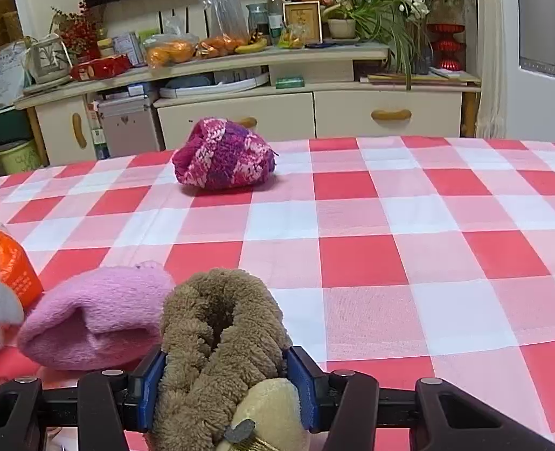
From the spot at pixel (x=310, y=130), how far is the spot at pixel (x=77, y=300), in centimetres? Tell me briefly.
Estimated: 125.9 cm.
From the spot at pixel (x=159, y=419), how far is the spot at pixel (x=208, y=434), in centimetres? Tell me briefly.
Estimated: 1.4 cm.
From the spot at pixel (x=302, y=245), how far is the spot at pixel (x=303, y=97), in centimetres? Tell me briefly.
Estimated: 110.3 cm.
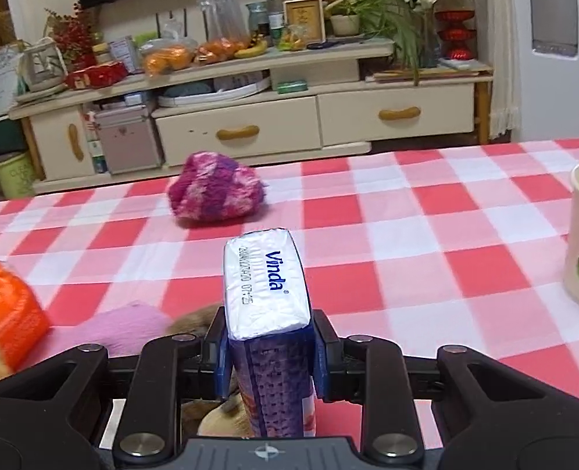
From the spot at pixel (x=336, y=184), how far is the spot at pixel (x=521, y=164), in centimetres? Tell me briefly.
Estimated: 21.4 cm.
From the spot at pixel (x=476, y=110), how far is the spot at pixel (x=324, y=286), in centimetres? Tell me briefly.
Estimated: 128.1 cm.
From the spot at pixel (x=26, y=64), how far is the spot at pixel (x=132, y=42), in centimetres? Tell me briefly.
Estimated: 48.7 cm.
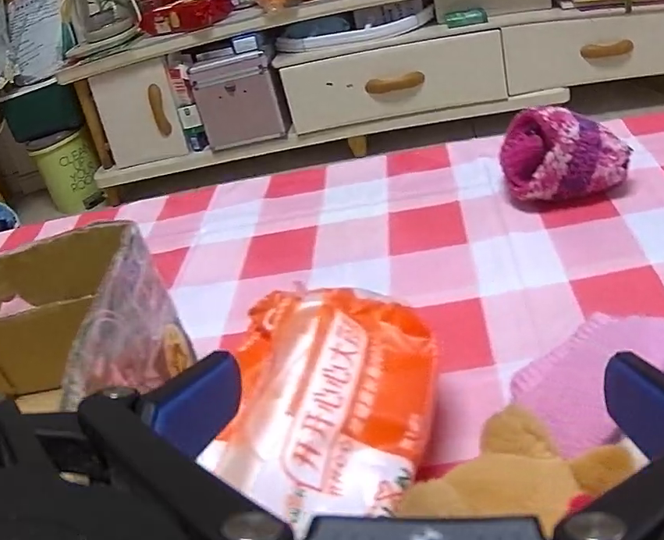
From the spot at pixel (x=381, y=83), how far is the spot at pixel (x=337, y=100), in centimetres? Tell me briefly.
Estimated: 11.8 cm.
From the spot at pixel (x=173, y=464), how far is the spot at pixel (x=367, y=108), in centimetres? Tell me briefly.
Estimated: 136.3 cm.
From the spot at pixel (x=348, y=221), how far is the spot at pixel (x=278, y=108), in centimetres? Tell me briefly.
Estimated: 102.8 cm.
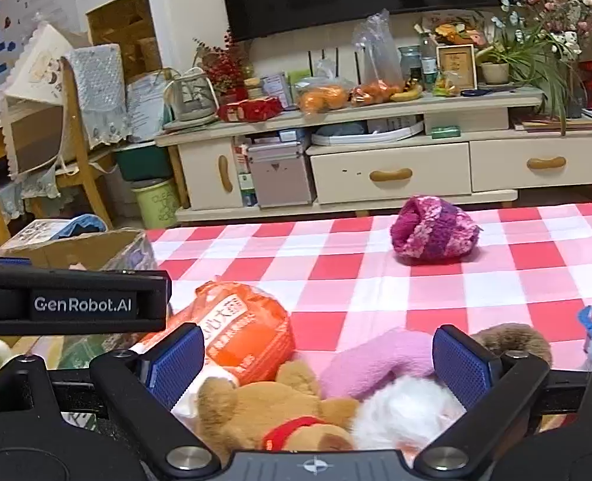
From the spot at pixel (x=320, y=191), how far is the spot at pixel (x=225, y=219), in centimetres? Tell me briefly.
Estimated: 43.8 cm.
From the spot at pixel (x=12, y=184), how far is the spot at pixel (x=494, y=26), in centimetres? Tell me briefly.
Estimated: 210.9 cm.
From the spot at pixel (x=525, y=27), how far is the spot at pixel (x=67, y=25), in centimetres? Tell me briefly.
Estimated: 216.3 cm.
